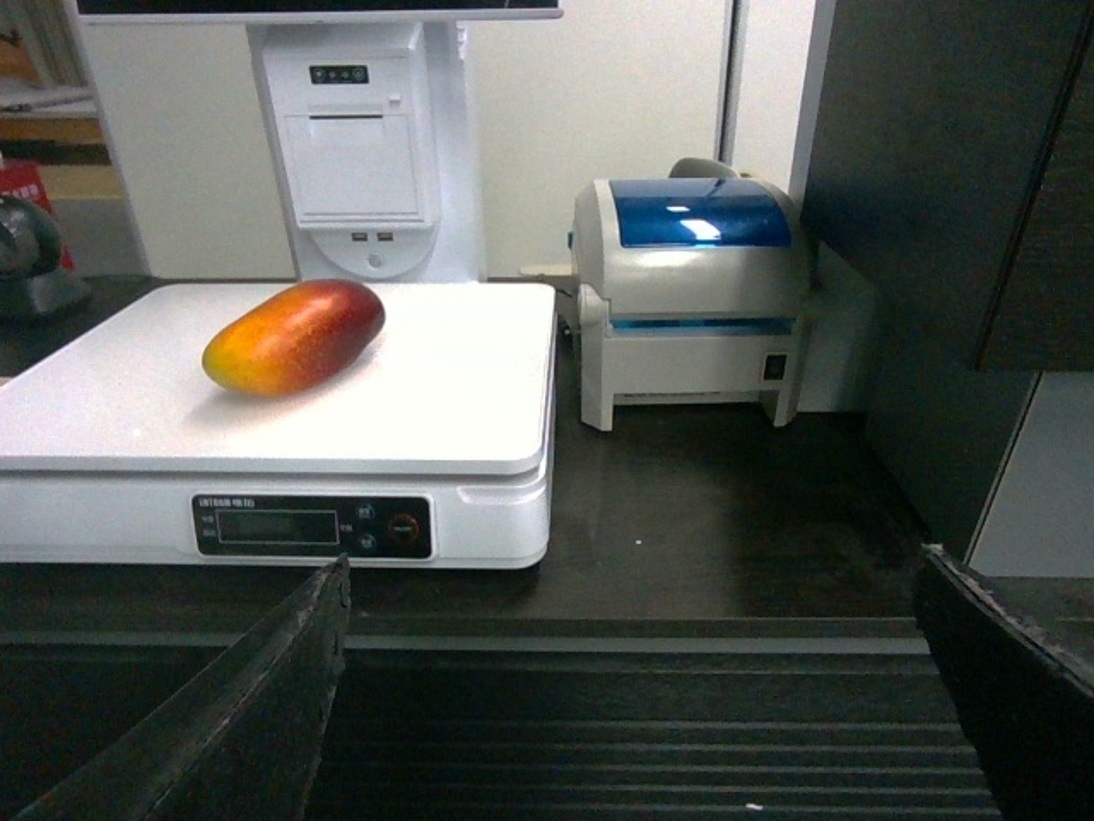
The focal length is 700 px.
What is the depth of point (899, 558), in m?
0.429
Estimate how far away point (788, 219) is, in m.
0.508
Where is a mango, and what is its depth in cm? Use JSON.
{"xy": [310, 332], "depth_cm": 40.8}
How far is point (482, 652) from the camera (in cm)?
40.1
